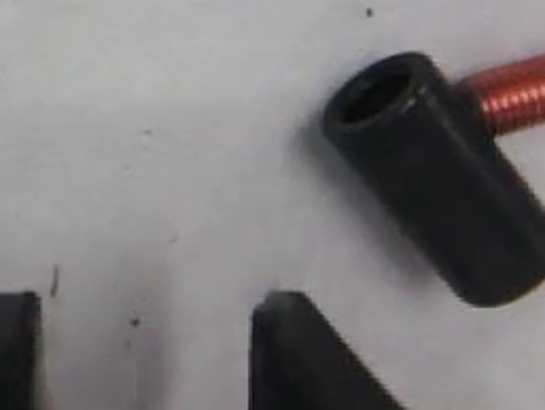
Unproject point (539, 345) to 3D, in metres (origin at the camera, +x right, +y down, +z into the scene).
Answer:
(0.041, 0.021, 0.172)

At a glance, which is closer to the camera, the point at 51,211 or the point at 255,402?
the point at 255,402

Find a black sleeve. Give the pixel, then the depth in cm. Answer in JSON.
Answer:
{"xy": [442, 181], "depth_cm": 13.7}

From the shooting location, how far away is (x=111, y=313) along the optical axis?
147 mm

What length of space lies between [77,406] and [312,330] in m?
0.059

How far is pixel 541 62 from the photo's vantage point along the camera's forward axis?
150 millimetres

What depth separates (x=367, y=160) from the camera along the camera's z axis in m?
0.136

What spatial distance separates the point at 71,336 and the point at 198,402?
2.2 cm

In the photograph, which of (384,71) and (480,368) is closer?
(384,71)

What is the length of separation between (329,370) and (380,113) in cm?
4.8

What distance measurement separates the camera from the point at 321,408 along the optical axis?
8.8 centimetres

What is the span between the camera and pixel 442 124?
13.4cm

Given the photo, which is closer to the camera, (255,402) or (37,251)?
(255,402)

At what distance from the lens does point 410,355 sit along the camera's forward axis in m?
0.165

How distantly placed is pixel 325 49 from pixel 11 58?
0.044m

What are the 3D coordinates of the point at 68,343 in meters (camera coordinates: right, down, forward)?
(-0.028, 0.019, 0.146)

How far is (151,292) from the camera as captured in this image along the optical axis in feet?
0.485

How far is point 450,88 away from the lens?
13.9 cm
